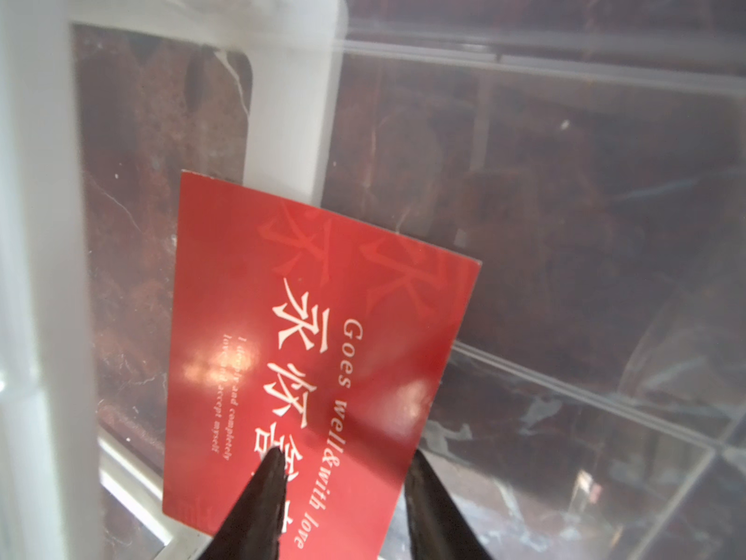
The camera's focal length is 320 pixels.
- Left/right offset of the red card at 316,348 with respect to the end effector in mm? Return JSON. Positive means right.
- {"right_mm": -8}
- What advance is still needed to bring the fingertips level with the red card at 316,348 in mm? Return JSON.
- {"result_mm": 17}
